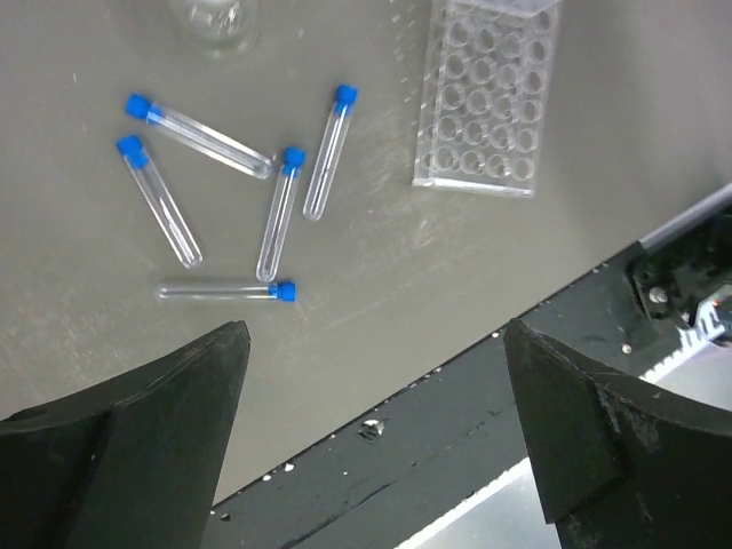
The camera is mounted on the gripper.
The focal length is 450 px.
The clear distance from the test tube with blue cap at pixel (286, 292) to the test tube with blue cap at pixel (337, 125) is 1.7 inches.
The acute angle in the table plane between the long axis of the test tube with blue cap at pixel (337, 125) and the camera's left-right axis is 73 degrees.
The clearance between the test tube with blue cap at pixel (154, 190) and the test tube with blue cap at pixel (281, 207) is 1.4 inches.
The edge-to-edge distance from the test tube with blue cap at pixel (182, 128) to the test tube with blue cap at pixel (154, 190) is 0.4 inches.
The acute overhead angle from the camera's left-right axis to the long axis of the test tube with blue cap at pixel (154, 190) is 67 degrees.
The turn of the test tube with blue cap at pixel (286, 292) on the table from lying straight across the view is 2 degrees.
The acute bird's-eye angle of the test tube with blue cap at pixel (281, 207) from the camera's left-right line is 75 degrees.
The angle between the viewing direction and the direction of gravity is 17 degrees.
